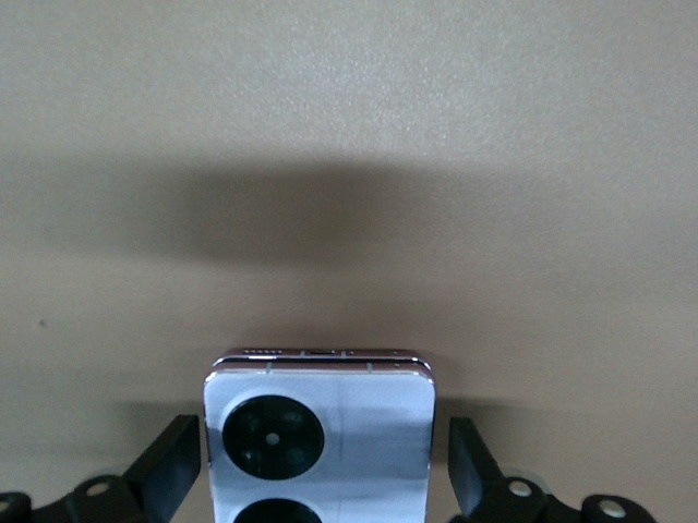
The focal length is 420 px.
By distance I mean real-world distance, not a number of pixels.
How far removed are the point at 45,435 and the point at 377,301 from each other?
0.425 feet

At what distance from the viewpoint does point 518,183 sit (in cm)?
13.0

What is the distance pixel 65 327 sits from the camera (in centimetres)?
14.0

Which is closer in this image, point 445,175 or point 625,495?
point 445,175

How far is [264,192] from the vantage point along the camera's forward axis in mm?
129

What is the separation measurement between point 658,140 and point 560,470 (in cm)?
12.2

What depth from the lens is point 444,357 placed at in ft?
0.480

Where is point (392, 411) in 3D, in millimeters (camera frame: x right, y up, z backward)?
(13, -46, -133)

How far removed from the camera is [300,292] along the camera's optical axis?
13.9 cm

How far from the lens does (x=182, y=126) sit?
0.124 m

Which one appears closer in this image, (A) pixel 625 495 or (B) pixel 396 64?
(B) pixel 396 64

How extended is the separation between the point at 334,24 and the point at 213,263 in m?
0.079

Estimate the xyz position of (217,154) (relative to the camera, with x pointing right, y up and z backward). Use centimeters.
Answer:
(-4.0, 3.4, -12.6)

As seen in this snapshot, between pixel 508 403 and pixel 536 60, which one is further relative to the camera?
pixel 508 403

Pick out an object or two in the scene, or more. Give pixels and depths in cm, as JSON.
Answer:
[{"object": "small lavender phone", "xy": [327, 425], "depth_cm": 13.5}]

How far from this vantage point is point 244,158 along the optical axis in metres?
0.126

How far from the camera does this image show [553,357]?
0.482 ft

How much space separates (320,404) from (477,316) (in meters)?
0.059
